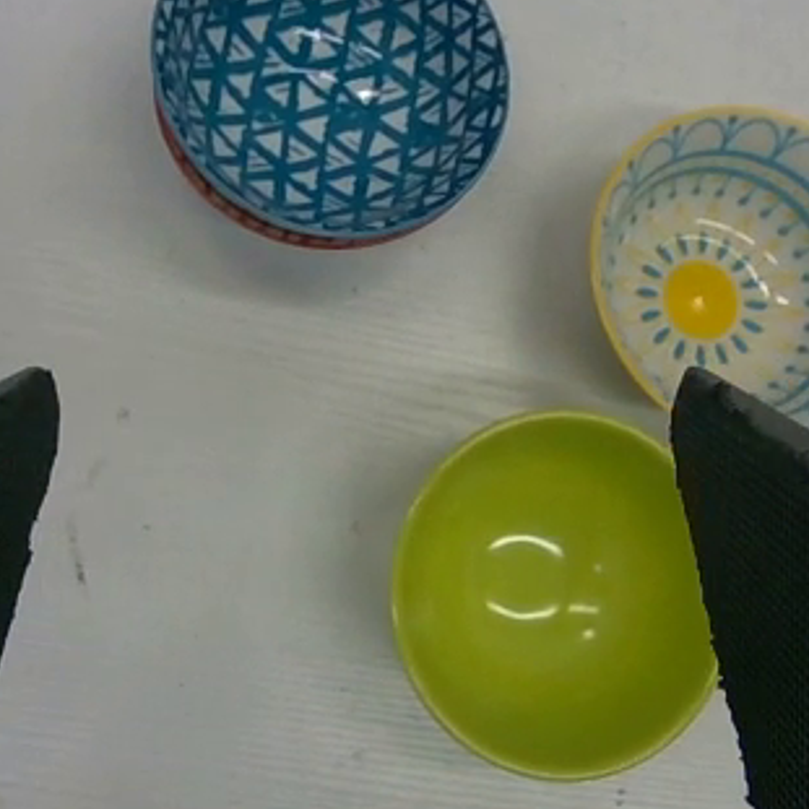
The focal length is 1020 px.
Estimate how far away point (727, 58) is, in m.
0.43
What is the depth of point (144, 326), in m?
0.37
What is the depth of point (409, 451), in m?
0.37
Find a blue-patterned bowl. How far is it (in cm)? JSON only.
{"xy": [326, 48], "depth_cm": 37.3}
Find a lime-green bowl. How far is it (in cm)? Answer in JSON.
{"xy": [552, 633], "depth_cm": 35.0}
